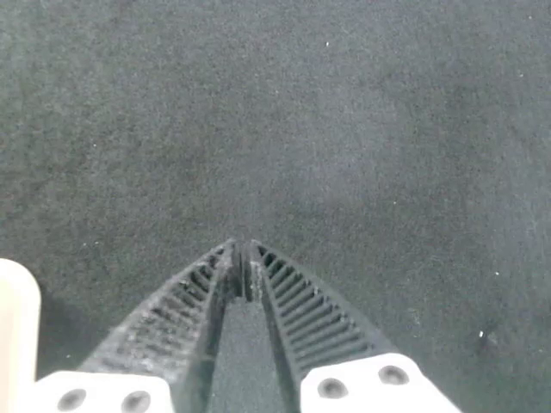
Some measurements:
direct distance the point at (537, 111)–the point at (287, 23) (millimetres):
150
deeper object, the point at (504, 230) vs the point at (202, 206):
point at (504, 230)
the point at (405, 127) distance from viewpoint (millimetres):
204
